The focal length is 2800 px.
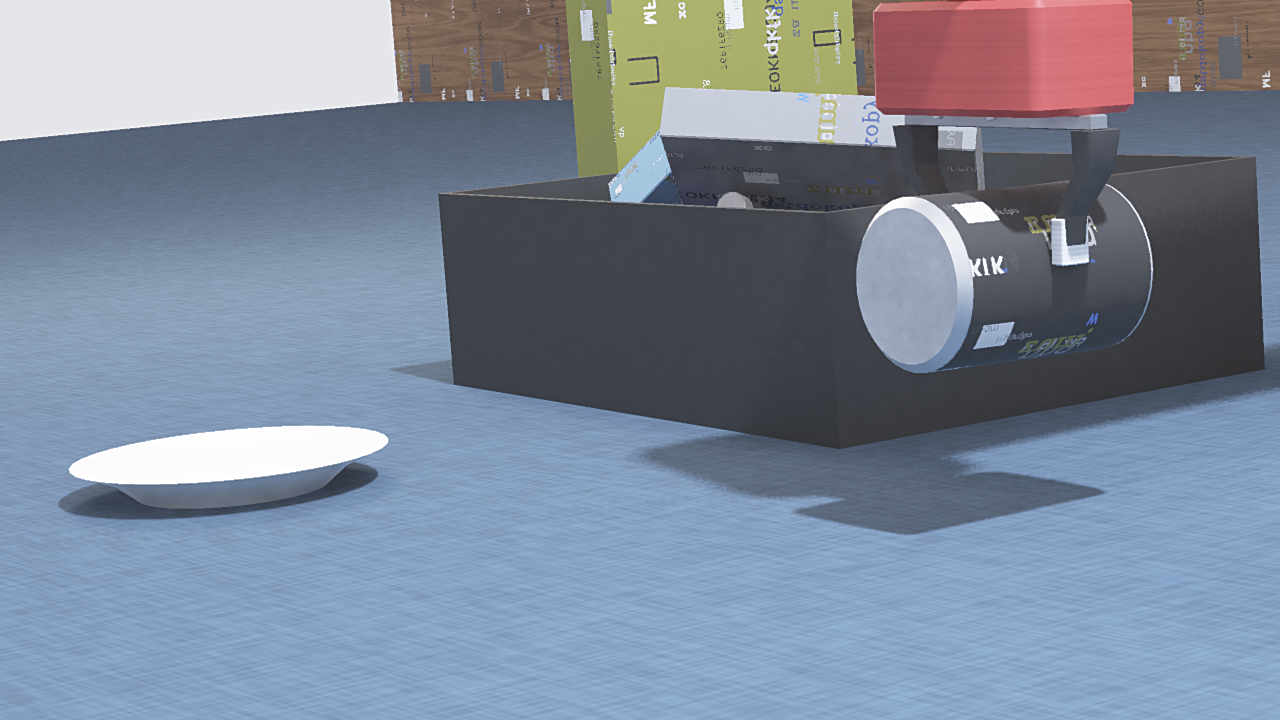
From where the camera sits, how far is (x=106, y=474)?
1.43 meters

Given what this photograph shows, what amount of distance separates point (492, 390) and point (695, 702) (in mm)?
781

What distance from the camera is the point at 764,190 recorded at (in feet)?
5.38

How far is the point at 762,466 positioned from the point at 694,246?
0.17m

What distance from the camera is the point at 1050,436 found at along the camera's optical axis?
4.626 ft

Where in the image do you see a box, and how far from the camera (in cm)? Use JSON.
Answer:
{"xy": [799, 150], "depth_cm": 158.2}

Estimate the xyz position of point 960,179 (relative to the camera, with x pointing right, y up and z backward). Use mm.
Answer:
(182, 103, -1594)

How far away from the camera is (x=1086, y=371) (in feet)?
4.94

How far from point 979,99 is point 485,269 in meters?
0.59

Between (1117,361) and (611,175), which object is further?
(611,175)

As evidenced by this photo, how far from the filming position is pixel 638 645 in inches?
40.58

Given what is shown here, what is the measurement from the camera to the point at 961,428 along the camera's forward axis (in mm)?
1453

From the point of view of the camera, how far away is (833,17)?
6.486 feet

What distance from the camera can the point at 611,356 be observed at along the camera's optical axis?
5.216ft

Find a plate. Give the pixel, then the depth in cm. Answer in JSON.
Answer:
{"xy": [229, 463], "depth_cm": 147.4}

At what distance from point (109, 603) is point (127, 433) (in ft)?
1.59

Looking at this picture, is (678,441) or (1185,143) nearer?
(678,441)

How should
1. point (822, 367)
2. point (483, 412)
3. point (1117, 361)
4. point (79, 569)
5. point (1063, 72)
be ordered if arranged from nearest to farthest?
1. point (1063, 72)
2. point (79, 569)
3. point (822, 367)
4. point (1117, 361)
5. point (483, 412)

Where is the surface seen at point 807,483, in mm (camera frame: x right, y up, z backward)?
(80, -59, -1330)
